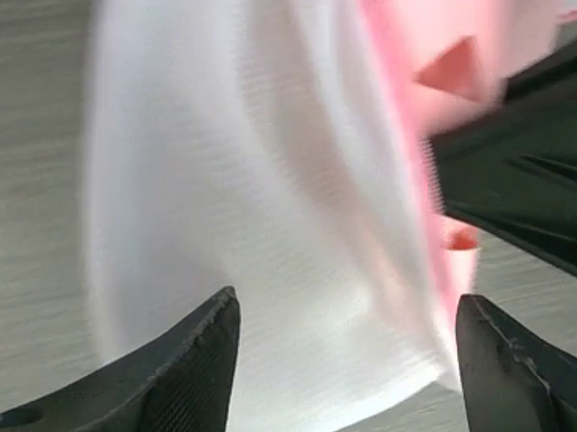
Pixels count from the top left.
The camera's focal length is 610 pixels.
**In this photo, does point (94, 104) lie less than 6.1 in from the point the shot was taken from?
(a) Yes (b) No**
b

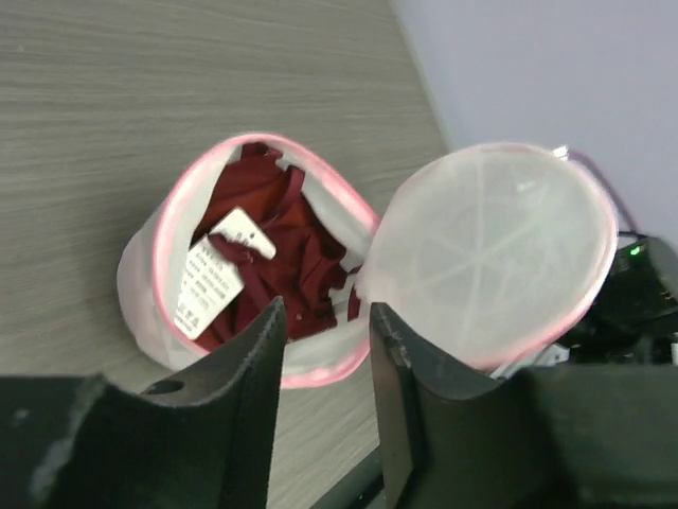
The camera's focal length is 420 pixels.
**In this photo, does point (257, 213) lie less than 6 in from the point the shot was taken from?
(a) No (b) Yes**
a

